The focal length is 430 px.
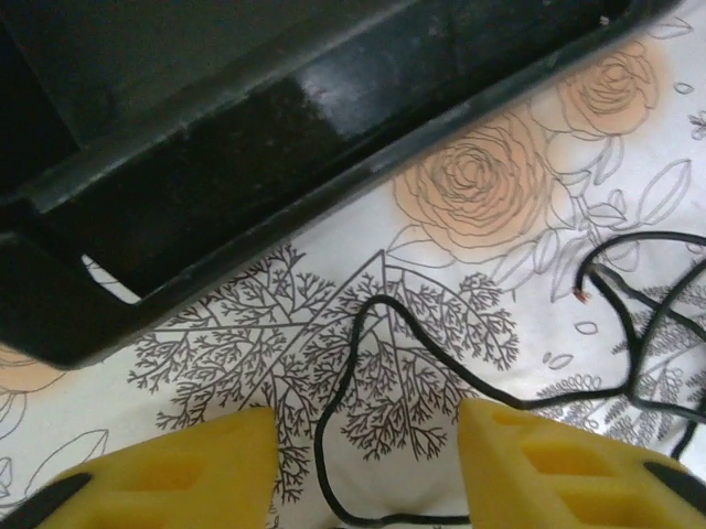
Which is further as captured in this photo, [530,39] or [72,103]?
[72,103]

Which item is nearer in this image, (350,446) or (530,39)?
(530,39)

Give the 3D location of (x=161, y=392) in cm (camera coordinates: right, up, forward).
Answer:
(-4.2, -2.8, 9.3)

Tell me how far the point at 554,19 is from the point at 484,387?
74mm

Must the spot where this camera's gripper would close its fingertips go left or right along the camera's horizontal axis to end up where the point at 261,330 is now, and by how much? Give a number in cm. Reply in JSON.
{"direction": "left", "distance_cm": 2.3}

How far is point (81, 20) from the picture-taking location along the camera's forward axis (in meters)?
0.09

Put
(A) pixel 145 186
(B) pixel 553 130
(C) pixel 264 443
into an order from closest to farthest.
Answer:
(A) pixel 145 186
(C) pixel 264 443
(B) pixel 553 130

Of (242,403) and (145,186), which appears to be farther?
(242,403)

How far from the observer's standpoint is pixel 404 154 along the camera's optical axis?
6.8 centimetres

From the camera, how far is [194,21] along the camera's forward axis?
0.10 m

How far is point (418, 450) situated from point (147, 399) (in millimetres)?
61

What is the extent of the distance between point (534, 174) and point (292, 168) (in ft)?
0.21

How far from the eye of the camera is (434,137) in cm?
6.9

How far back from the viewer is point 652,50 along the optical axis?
107mm

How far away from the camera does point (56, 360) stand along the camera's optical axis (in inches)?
2.42

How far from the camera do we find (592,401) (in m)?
0.10

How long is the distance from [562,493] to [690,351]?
70 mm

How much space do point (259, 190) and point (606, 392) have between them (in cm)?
9.2

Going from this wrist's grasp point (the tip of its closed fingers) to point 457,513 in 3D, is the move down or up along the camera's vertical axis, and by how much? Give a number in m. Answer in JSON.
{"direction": "down", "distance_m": 0.022}

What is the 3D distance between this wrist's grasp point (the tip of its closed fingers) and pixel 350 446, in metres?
0.007

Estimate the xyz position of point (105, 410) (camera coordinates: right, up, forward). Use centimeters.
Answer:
(-5.4, -3.1, 9.2)

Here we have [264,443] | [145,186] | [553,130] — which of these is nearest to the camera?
[145,186]

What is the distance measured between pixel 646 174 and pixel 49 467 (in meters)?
0.15

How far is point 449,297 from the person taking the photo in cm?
9.9

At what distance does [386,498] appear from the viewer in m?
0.10

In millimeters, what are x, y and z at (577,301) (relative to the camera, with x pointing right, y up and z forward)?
(52, -9, 102)

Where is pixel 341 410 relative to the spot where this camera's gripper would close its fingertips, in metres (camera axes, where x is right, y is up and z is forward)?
(-0.005, 0.002, 0.002)
